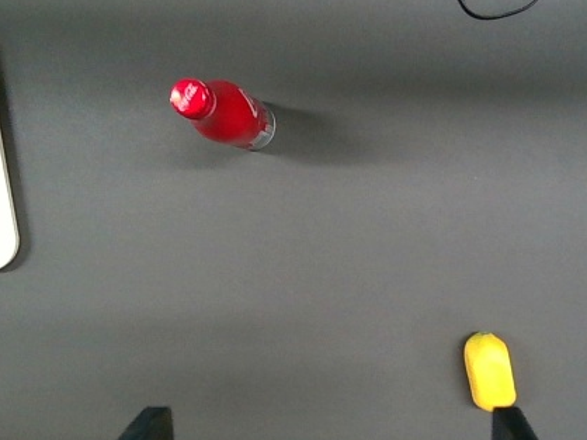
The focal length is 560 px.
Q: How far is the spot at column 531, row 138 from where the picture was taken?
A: ~57.1 cm.
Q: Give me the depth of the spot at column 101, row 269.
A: ~64.3 cm.
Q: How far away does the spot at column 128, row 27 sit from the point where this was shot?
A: ~61.7 cm.
